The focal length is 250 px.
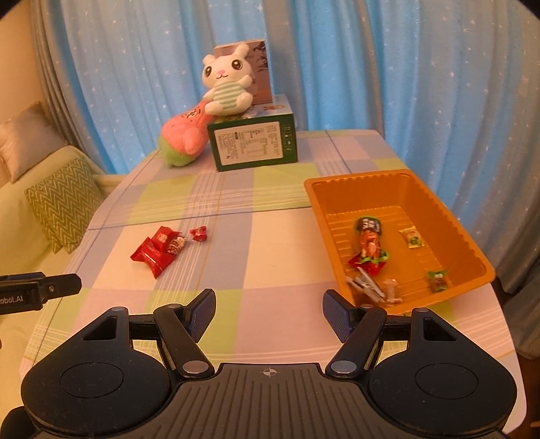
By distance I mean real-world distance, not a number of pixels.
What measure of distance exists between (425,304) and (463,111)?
0.79 metres

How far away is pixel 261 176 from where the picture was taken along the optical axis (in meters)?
0.56

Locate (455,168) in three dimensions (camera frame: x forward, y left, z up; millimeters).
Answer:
(757, -715, 250)

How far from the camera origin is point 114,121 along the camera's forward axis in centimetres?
106.3

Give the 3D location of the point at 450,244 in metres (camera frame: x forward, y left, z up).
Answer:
(0.304, -0.268, -0.016)

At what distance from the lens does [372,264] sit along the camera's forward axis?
32.8cm

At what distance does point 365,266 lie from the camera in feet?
1.09

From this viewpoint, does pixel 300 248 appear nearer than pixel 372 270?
No

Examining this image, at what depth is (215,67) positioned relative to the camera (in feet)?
1.61

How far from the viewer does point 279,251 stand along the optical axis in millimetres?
395

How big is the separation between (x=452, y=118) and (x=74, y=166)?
167.8 cm

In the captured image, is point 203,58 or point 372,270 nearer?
point 372,270

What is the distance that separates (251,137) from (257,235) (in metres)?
0.26

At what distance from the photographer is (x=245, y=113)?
55.9cm

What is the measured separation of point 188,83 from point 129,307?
0.85 metres

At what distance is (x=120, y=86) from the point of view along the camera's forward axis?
905 mm

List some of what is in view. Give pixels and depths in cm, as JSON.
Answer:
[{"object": "orange tray", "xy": [341, 188], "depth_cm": 42.0}]

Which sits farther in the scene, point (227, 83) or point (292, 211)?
point (227, 83)
